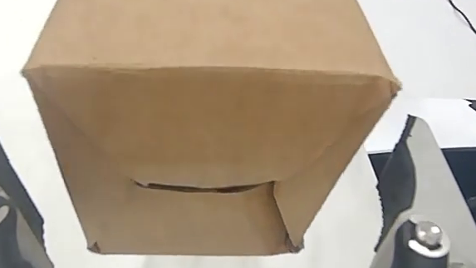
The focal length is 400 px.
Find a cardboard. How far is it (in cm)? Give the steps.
Position in the image: (209, 76)
Edge pixels: (29, 84), (398, 87)
Span in pixels = sqrt((398 - 29)^2 + (87 - 84)^2) = 369 px
Actual span ≈ 8.0 cm
Distance = focal length * actual span / span in pixels = 400 * 8.0 / 369 = 8.7 cm
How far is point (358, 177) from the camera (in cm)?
35.9
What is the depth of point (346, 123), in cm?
9.5
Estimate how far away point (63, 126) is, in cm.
9.4
